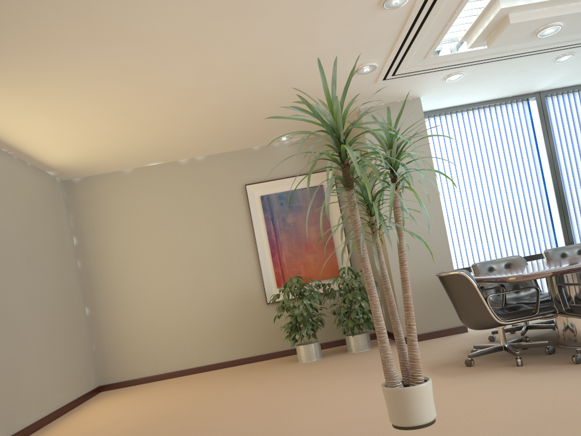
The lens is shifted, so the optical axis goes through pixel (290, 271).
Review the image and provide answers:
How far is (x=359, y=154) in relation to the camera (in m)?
6.86

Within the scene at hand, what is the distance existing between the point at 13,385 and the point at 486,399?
170 inches

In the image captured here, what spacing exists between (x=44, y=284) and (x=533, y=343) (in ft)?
17.4

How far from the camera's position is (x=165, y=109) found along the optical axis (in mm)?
5244

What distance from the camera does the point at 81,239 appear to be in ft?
23.3

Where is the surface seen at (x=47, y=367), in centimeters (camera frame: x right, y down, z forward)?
(-274, 108, 563)

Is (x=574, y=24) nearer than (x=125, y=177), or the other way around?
(x=574, y=24)

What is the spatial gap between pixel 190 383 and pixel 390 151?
4.68 m

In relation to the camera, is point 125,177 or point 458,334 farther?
point 125,177

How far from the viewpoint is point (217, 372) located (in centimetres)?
686

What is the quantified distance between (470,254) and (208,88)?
14.1 feet

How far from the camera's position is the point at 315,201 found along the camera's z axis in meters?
7.19

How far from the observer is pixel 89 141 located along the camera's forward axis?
5.76m

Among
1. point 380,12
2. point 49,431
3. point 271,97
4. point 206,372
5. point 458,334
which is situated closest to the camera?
point 380,12

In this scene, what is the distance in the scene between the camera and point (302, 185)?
23.7ft

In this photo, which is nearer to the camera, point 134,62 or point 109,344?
point 134,62

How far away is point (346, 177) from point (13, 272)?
426 centimetres

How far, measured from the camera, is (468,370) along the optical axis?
167 inches

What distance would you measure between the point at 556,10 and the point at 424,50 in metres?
1.17

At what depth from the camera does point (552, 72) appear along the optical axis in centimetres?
637

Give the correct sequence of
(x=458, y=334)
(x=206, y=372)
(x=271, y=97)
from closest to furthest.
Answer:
(x=271, y=97), (x=458, y=334), (x=206, y=372)

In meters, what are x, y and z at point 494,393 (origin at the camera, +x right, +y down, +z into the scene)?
(1.41, 0.84, 3.47)

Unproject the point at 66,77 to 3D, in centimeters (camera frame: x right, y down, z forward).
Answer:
(-187, -162, 418)
